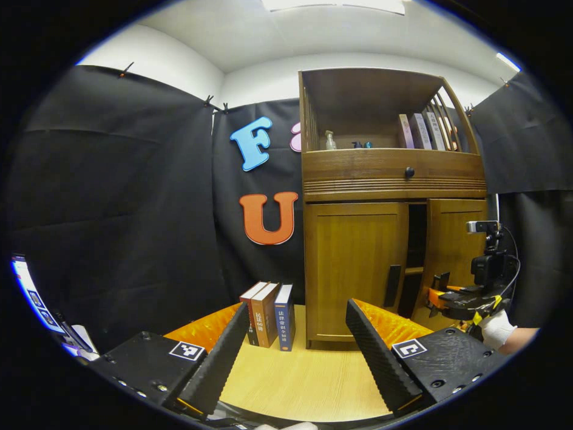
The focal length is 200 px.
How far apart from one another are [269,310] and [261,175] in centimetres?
72.5

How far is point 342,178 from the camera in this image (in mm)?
448

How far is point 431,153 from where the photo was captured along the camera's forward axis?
37.3cm

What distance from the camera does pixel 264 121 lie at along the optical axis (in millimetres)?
969

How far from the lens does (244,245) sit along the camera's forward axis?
1002mm

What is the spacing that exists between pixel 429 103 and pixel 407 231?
2.160ft

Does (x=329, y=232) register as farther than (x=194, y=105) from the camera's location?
No

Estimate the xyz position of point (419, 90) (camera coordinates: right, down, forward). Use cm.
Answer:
(49.2, -55.1, 46.0)

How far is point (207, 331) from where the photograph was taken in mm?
94

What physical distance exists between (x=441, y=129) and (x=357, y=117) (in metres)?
0.395

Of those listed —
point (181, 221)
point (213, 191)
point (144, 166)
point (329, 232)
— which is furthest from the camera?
point (213, 191)

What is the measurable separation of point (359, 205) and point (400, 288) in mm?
276

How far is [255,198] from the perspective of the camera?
0.985 m

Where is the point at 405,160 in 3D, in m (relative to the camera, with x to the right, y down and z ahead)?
(0.292, -0.158, 0.398)

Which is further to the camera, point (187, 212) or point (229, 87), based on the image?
point (229, 87)

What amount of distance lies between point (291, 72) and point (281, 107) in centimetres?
46.3

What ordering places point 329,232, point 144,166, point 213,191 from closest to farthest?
point 329,232, point 144,166, point 213,191

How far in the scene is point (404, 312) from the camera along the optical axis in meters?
0.420

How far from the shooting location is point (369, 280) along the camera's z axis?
0.440 metres

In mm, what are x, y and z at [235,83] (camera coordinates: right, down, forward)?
(-421, -1154, 1142)

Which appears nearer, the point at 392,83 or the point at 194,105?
the point at 392,83

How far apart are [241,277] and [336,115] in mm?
1072

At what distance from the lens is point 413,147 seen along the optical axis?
22.03 inches
